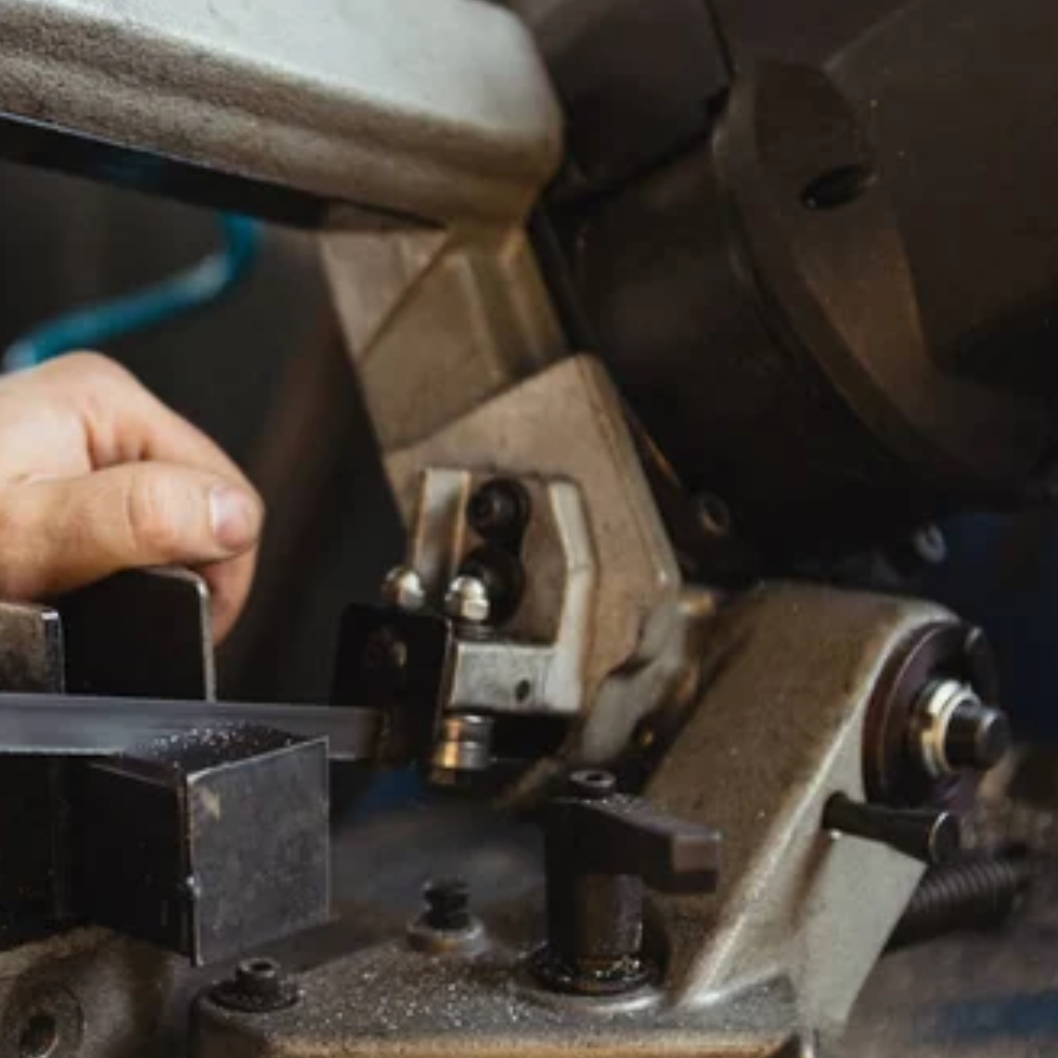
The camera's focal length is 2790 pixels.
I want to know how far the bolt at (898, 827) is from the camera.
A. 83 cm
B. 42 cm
A.
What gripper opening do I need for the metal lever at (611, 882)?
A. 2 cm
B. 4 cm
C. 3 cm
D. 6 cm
D.
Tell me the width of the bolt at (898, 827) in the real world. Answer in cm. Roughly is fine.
1 cm
